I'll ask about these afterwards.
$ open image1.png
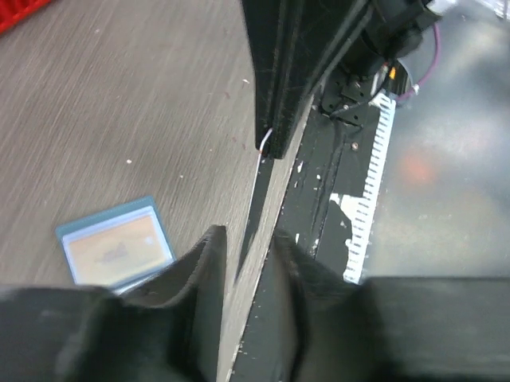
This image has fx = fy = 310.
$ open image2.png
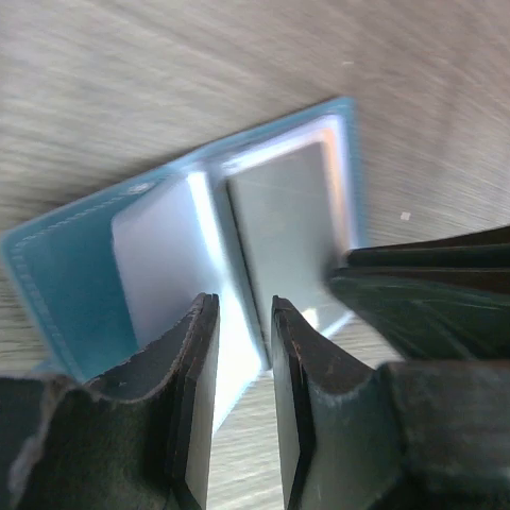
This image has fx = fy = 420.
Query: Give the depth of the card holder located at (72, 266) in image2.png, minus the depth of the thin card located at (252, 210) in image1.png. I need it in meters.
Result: -0.251 m
